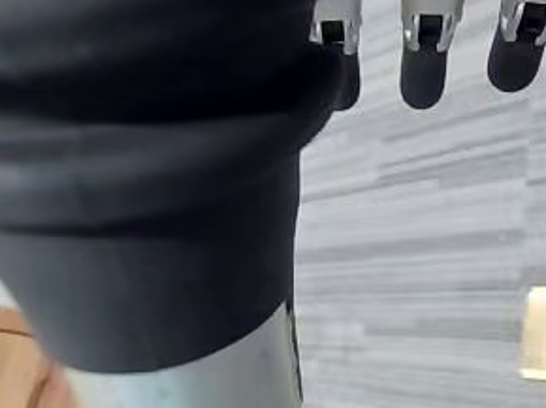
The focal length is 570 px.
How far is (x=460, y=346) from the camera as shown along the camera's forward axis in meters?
0.753

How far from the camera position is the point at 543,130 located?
75.1 cm

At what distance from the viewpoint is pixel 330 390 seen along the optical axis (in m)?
0.929

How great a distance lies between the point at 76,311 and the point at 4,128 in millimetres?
23

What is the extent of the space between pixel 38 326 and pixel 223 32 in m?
0.046

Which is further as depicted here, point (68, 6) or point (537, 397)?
point (537, 397)

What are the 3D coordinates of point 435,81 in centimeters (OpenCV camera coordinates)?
(5.5, -4.2, 18.6)

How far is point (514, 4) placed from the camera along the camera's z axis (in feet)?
0.458

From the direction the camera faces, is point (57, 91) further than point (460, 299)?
No

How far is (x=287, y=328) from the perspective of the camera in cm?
8.2

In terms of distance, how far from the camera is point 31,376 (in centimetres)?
109.2

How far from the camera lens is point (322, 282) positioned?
103.3cm

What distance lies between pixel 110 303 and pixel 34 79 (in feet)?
0.088

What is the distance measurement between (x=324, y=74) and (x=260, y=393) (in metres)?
0.044

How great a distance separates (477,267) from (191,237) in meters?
0.769

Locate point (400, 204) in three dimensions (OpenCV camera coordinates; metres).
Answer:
(0.217, -0.001, 0.939)

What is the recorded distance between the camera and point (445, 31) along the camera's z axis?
16.2cm

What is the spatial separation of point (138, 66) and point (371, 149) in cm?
101.9

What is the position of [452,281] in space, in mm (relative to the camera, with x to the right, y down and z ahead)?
(263, 112, 797)

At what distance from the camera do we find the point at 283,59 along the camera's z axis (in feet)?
0.197
